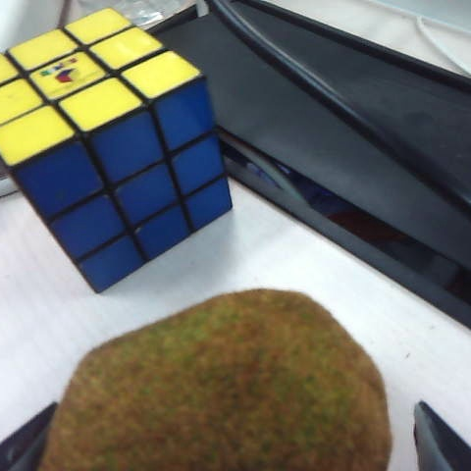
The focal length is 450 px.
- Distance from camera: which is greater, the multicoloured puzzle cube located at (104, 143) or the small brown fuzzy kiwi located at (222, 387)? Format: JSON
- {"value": "multicoloured puzzle cube"}
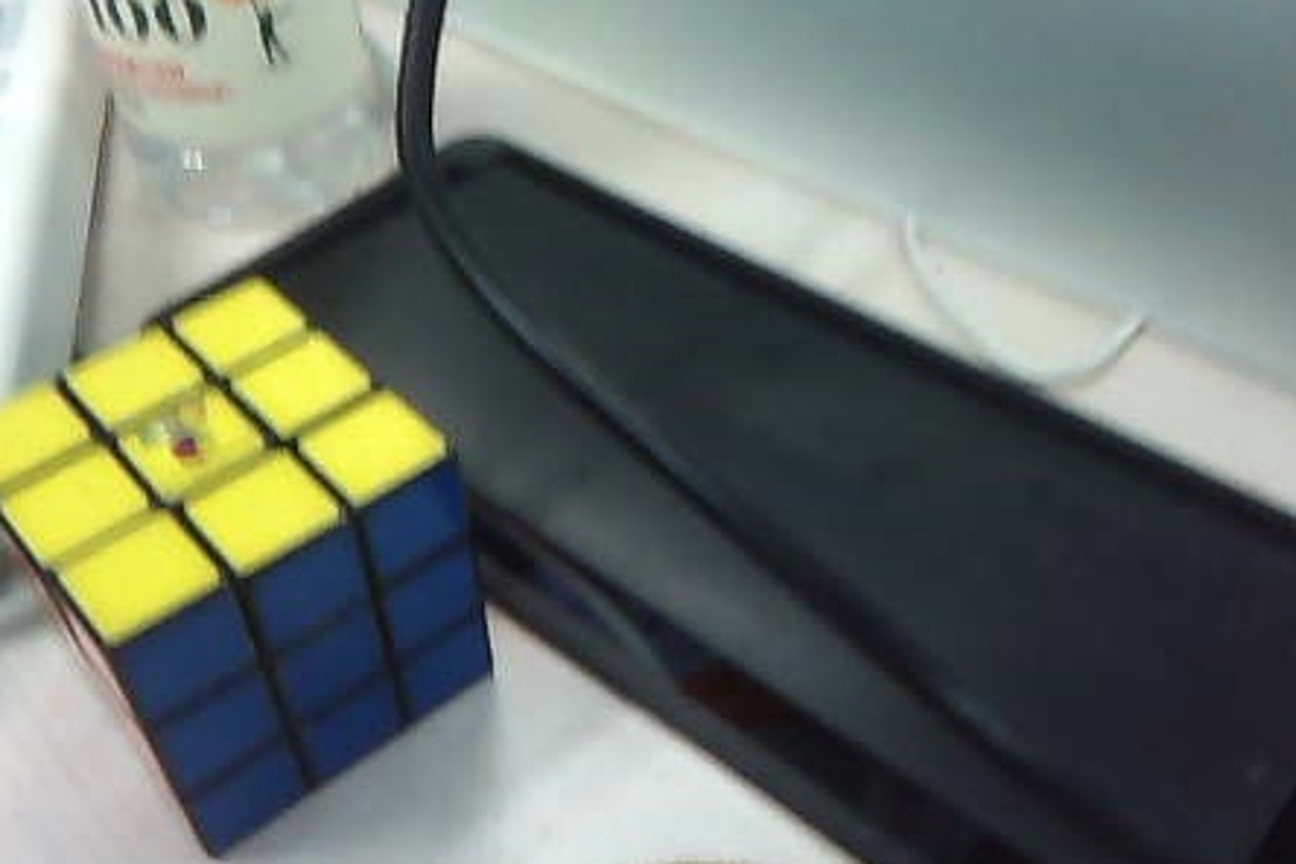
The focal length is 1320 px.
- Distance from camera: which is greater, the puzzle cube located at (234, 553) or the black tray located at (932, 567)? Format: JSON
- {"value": "black tray"}
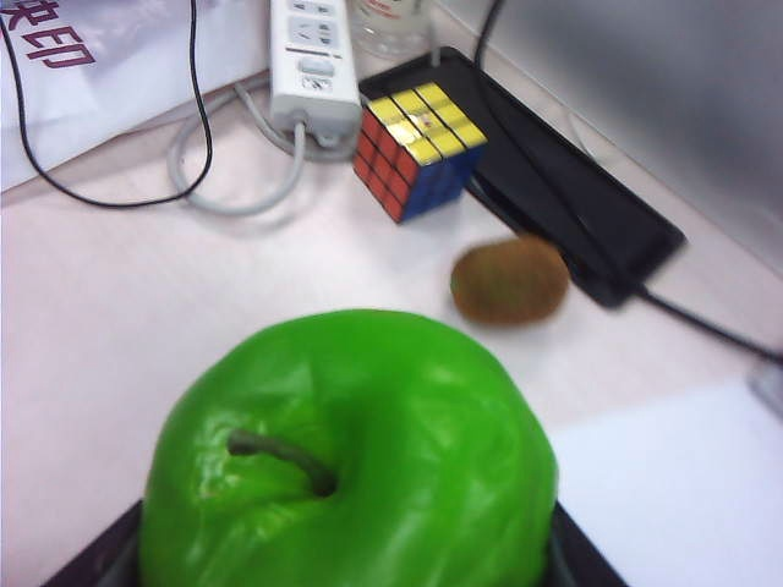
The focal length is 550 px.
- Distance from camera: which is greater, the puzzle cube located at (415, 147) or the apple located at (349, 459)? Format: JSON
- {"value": "puzzle cube"}
